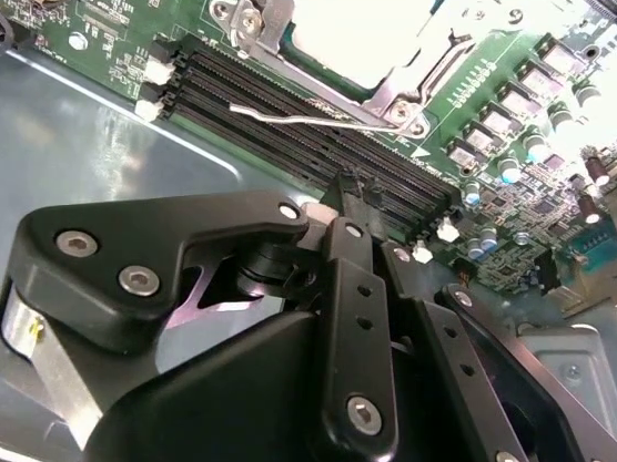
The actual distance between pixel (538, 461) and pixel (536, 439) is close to 5 millimeters.
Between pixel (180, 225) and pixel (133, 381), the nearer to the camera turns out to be pixel (133, 381).
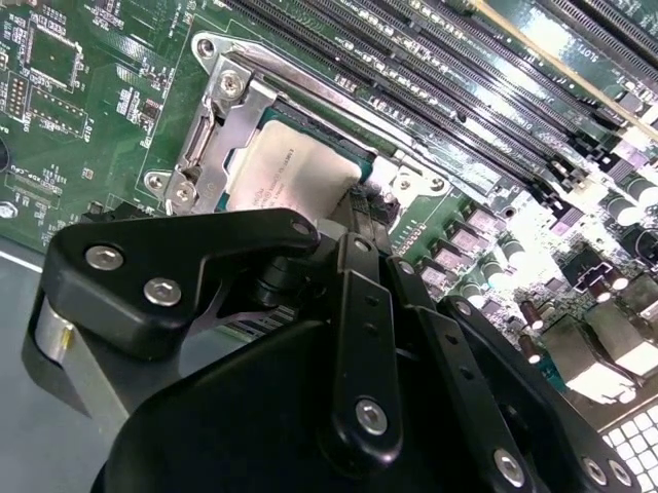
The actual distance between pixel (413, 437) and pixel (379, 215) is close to 93 millimeters.
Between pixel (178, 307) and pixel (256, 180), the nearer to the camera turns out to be pixel (178, 307).
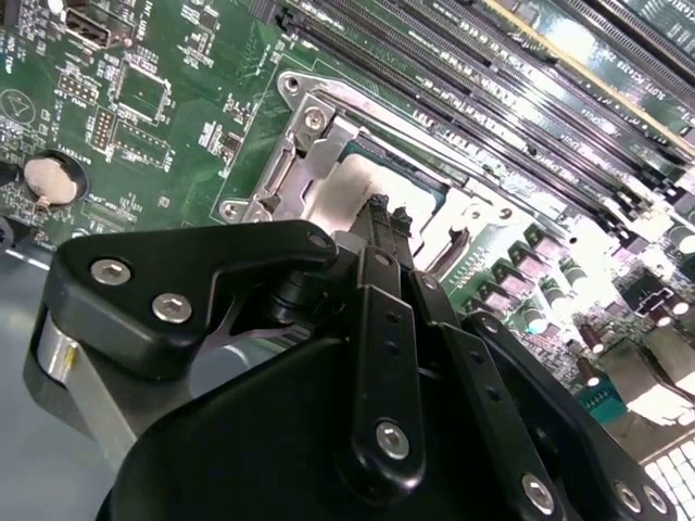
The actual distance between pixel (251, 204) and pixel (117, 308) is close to 106 millimeters.
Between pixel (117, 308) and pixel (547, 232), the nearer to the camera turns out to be pixel (117, 308).
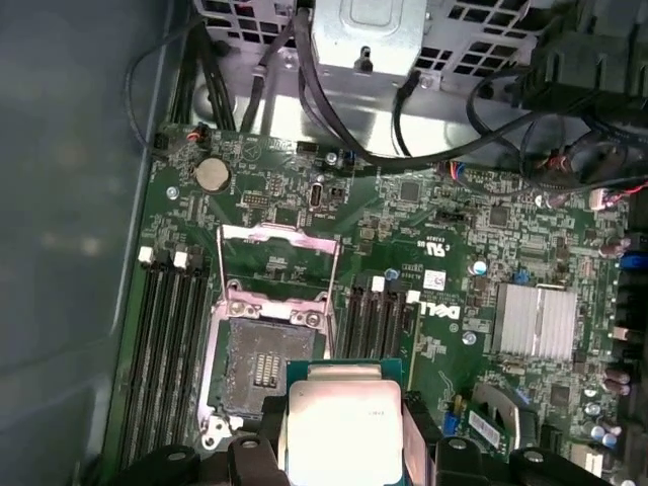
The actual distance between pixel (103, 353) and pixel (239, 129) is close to 162 millimeters.
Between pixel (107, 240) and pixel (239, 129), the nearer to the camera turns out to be pixel (107, 240).
